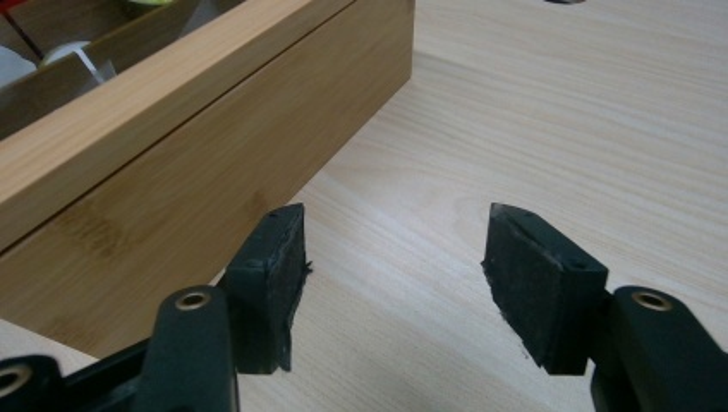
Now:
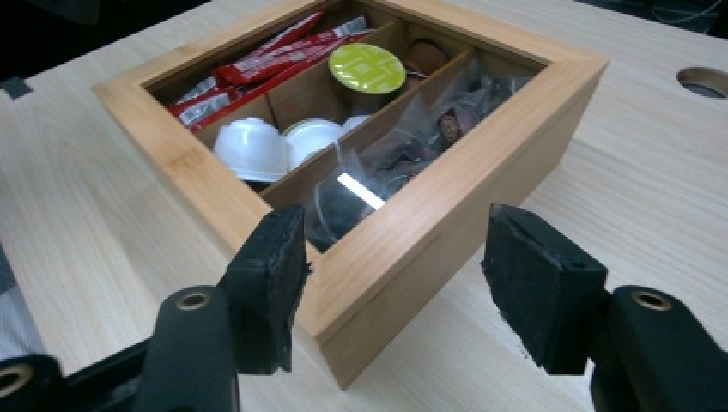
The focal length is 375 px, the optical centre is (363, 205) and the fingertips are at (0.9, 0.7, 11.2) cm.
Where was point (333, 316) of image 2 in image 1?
out of view
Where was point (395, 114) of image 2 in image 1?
[175, 23]
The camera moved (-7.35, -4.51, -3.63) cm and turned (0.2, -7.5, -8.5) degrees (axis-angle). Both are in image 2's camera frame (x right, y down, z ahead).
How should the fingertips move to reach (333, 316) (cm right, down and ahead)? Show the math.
In image 1: out of view, so can't triangulate
Estimated depth: about 13.3 cm
Right of the camera = (x - centre x) * depth / focal length = (333 - 363) * 13.3 / 375 = -1.1 cm
Down from the camera = (y - centre y) * depth / focal length = (316 - 205) * 13.3 / 375 = 3.9 cm
From the fingertips = (right, down, depth) - fingertips = (-1.1, 3.9, 13.3) - (0.9, 0.7, 11.2) = (-2.0, 3.2, 2.1) cm
Between the fingers? no
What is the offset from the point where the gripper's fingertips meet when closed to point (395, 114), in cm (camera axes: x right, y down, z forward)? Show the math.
In image 1: (175, 23)
Lens distortion: small
With the camera's turn undone = (175, 23) rotated by (-0.2, 7.5, 8.5) degrees = (260, 13)
Parallax in x = 260 - 395 = -135 px
Pixels from centre = 260 - 363 = -103 px
Depth = (focal length * move right - pixels from centre * move ahead) / parallax = (375 * (-7.35) - (-103) * (-3.63)) / (-135) = (-2756.25 - 373.89) / (-135) = -3130.14 / (-135) = 23.2 cm
Right of the camera = (x - centre x) * depth / focal length = (395 - 363) * 23.2 / 375 = 2.0 cm
Down from the camera = (y - centre y) * depth / focal length = (114 - 205) * 23.2 / 375 = -5.6 cm
From the fingertips = (right, down, depth) - fingertips = (2.0, -5.6, 23.2) - (0.9, 0.7, 11.2) = (1.1, -6.3, 12.0) cm
Between the fingers? no
